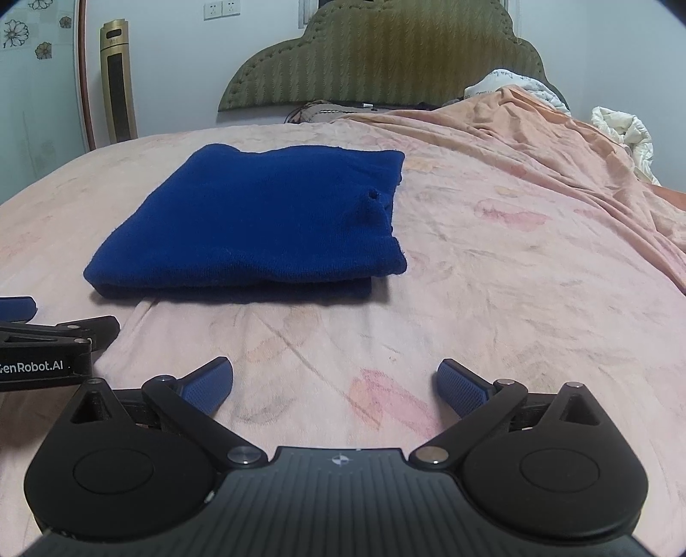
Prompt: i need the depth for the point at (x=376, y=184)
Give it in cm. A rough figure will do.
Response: 27cm

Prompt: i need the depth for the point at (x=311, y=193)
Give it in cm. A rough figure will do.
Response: 25cm

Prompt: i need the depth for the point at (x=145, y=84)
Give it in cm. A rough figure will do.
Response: 107cm

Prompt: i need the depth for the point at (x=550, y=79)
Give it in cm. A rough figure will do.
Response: 132cm

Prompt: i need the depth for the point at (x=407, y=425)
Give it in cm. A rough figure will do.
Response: 12cm

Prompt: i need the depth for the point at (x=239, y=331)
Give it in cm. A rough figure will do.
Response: 16cm

